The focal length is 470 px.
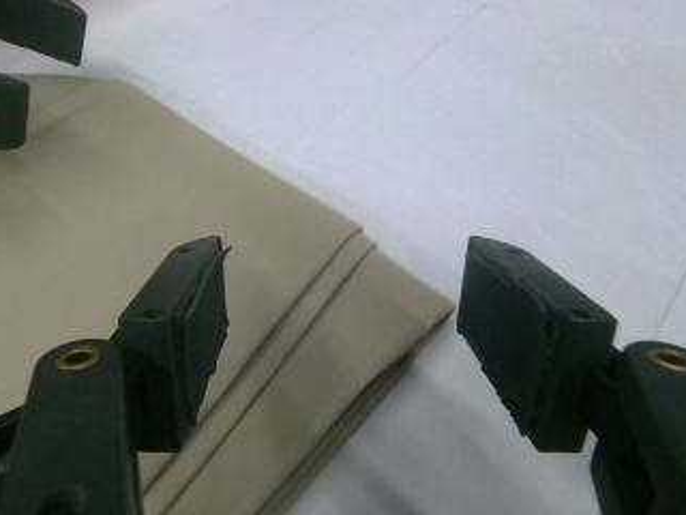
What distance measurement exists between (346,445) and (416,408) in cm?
2.0

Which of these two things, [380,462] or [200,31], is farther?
[200,31]

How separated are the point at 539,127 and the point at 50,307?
17.7cm

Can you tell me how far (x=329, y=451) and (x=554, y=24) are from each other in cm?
21.2

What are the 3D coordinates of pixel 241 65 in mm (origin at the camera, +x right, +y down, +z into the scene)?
(-48, -91, 217)

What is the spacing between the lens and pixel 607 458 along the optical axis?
6.8 centimetres

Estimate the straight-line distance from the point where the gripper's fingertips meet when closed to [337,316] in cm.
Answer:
2.3

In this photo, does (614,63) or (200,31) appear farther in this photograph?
(200,31)

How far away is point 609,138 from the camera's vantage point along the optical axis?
173 mm

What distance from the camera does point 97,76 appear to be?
0.220m

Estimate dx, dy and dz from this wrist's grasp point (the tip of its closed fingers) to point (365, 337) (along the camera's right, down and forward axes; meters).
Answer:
(0.006, 0.016, 0.016)

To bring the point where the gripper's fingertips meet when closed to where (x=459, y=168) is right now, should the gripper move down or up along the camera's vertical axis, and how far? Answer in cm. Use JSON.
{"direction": "up", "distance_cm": 3.8}

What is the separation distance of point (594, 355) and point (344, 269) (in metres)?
0.079

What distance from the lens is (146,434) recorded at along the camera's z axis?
0.212 feet

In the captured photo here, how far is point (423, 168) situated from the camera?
0.169 m

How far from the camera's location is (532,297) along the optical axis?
7.7 cm

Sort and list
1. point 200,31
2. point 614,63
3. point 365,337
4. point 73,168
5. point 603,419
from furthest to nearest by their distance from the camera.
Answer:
point 200,31, point 614,63, point 73,168, point 365,337, point 603,419

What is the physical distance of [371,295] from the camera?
136mm

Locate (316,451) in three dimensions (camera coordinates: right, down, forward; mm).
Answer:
(-7, 47, 112)

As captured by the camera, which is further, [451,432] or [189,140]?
[189,140]

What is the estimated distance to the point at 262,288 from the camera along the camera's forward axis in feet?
0.438

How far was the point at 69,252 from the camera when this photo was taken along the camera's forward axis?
15.2 cm

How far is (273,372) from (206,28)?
0.651ft

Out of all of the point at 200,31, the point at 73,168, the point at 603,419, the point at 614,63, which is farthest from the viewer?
the point at 200,31

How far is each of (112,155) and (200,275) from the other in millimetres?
128

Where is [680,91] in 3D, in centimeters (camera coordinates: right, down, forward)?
(12.7, -6.3, 18.7)

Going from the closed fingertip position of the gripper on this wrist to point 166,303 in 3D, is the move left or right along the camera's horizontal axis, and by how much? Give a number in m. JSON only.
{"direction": "left", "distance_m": 0.027}
